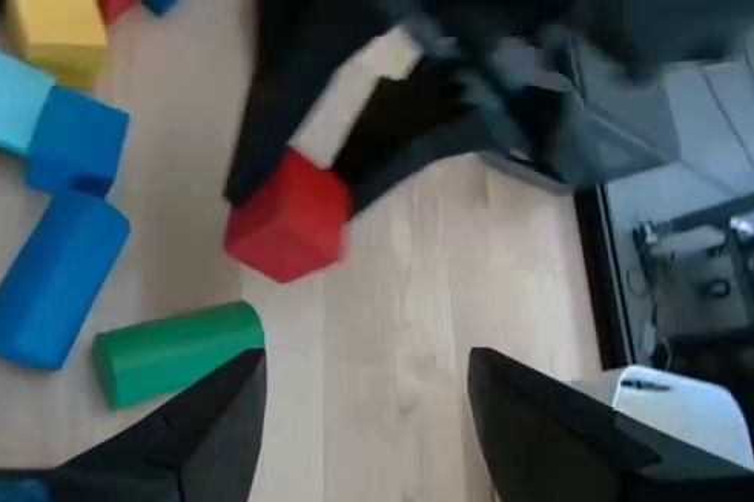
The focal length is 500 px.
Quick one, camera's view: which side of the yellow block at pixel (56, 25) is farther from the gripper, right or left?
left
Of the two ends of the x-interval covering the yellow block at pixel (56, 25) and the red cube at pixel (284, 232), which, left or right, is set by the red cube at pixel (284, 232)?
right
